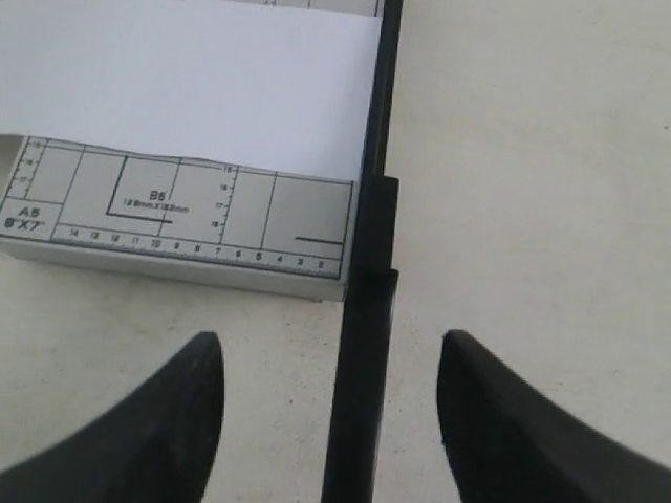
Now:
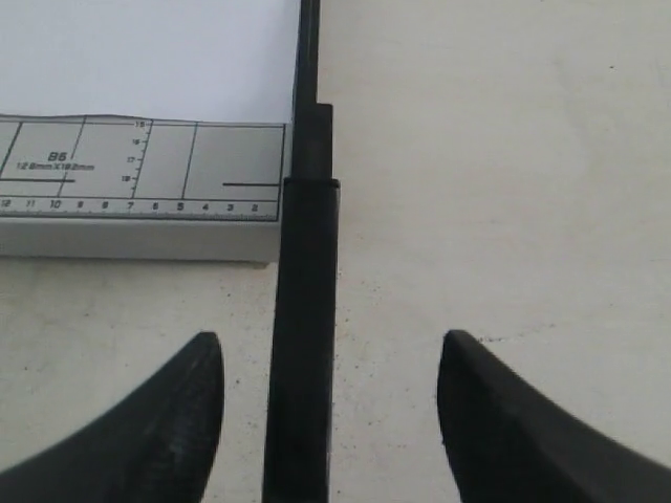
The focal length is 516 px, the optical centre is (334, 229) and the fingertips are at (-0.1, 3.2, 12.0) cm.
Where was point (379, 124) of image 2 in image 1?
[436, 168]
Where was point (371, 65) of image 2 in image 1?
[437, 103]
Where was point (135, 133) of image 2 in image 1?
[223, 178]
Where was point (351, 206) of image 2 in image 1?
[402, 255]
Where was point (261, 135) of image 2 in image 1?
[331, 191]
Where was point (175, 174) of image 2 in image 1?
[256, 224]
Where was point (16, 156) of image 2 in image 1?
[122, 192]
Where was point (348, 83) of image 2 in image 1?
[414, 121]
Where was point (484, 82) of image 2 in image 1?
[539, 132]
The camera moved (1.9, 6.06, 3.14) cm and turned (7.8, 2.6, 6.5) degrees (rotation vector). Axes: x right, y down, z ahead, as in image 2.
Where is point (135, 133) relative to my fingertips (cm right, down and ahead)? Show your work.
In image 1: (223, 178)
Lens distortion: small
Without the rotation = (223, 178) rotated by (-7.8, -2.6, -6.5) degrees = (197, 262)
Disparity in y = 262 - 133 = 129 px
Pixels from centre = 262 - 229 = 33 px
Depth = (focal length * move down - pixels from centre * move ahead) / disparity = (516 * 6.06 - 33 * 3.14) / 129 = (3126.96 - 103.62) / 129 = 3023.34 / 129 = 23.4 cm
Right of the camera = (x - centre x) * depth / focal length = (135 - 334) * 23.4 / 516 = -9.0 cm
Down from the camera = (y - centre y) * depth / focal length = (133 - 229) * 23.4 / 516 = -4.4 cm
From the fingertips = (right, down, depth) - fingertips = (-9.0, -4.4, 23.4) - (-0.1, 3.2, 12.0) = (-8.9, -7.6, 11.4) cm
Would the fingertips close on that exact spot? no
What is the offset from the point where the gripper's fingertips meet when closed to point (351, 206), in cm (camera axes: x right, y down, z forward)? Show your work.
In image 1: (402, 255)
Lens distortion: small
Without the rotation = (402, 255) rotated by (-7.8, -2.6, -6.5) degrees = (386, 319)
Disparity in y = 319 - 206 = 113 px
Pixels from centre = 319 - 229 = 90 px
Depth = (focal length * move down - pixels from centre * move ahead) / disparity = (516 * 6.06 - 90 * 3.14) / 113 = (3126.96 - 282.6) / 113 = 2844.36 / 113 = 25.2 cm
Right of the camera = (x - centre x) * depth / focal length = (351 - 334) * 25.2 / 516 = 0.8 cm
Down from the camera = (y - centre y) * depth / focal length = (206 - 229) * 25.2 / 516 = -1.1 cm
From the fingertips = (right, down, depth) - fingertips = (0.8, -1.1, 25.2) - (-0.1, 3.2, 12.0) = (0.9, -4.3, 13.2) cm
Would the fingertips close on that exact spot? no
